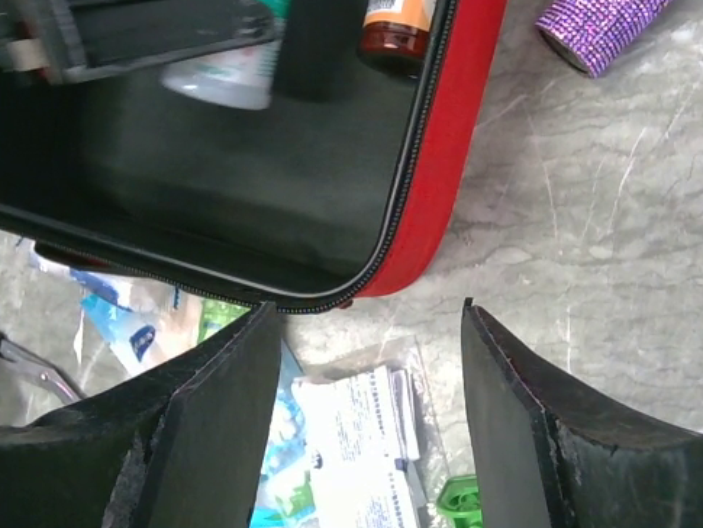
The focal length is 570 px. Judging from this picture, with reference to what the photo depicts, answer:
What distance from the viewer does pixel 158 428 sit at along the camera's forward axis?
0.251ft

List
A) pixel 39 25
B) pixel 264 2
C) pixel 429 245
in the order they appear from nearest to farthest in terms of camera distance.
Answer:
pixel 39 25
pixel 264 2
pixel 429 245

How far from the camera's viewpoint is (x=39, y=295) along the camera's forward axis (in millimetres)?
372

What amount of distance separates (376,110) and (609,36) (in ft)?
0.367

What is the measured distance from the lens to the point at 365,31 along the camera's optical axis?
244mm

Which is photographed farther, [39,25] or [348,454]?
[348,454]

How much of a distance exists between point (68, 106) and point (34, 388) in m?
0.177

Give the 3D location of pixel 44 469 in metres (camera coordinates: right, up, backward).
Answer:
(-0.027, -0.018, -0.052)

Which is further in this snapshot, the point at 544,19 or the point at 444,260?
the point at 444,260

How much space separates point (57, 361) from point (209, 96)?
221mm

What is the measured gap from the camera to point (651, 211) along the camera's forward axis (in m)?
0.243

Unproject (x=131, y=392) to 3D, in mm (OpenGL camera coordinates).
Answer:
(-34, -20, -90)

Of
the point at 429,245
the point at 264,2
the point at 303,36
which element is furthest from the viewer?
the point at 303,36

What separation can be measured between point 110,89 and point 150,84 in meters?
0.028

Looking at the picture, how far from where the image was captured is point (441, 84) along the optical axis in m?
0.200

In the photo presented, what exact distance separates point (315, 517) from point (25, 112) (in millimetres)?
272

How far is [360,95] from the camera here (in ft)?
0.935

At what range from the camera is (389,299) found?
288 millimetres

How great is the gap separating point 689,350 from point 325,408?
0.554ft

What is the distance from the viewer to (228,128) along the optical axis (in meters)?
0.313

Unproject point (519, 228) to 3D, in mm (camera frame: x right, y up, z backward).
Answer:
(79, 17, -264)

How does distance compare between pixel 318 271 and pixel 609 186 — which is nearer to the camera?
pixel 609 186

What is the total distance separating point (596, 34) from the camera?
0.723 feet
